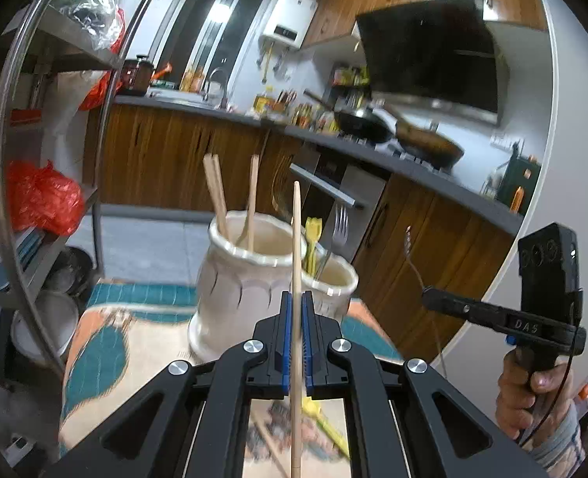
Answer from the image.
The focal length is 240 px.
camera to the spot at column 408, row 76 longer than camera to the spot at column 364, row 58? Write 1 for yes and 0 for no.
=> 0
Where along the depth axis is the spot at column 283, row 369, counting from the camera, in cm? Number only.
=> 7.1
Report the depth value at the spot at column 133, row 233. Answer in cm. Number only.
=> 122.5
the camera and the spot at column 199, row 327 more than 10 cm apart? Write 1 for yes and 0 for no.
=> 1
